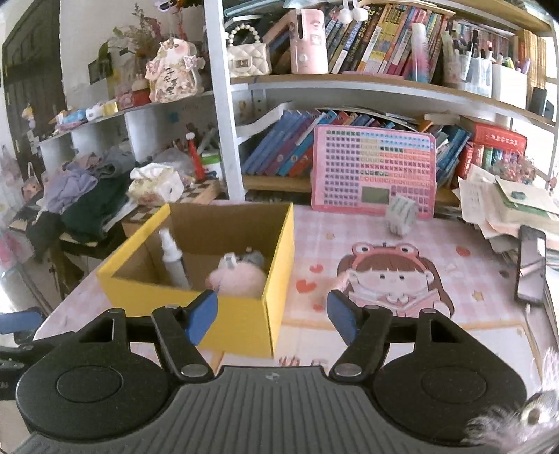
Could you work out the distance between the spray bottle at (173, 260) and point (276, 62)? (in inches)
21.1 in
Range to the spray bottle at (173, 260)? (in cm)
38.8 cm
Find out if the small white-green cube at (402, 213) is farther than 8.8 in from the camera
yes
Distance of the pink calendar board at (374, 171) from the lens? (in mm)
587 mm
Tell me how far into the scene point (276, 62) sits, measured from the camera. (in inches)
22.3 in
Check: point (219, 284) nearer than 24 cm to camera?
no
